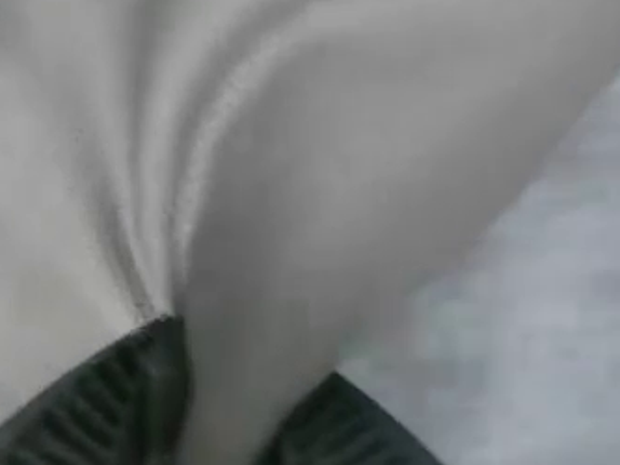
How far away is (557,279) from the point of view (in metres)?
0.176

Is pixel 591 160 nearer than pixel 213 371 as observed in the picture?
No

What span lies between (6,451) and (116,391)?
0.018 meters

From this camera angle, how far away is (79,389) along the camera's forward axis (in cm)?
11.1

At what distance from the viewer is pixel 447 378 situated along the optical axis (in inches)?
7.35

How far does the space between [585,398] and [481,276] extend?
0.040 metres

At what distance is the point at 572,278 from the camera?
175mm

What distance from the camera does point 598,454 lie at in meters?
0.197

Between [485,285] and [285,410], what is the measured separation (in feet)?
0.237

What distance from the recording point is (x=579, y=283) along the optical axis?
0.578 ft

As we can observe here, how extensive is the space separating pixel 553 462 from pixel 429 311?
0.051 metres

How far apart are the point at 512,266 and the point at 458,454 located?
0.050 metres

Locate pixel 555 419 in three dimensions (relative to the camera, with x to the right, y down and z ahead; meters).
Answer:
(0.055, 0.042, 0.192)

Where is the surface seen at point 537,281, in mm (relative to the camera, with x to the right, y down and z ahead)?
(47, 10, 176)

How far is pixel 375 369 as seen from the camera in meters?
0.186

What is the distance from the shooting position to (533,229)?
0.170 metres

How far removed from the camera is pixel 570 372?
0.186 metres

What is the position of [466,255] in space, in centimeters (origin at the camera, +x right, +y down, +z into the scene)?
(3.2, 0.5, 17.3)
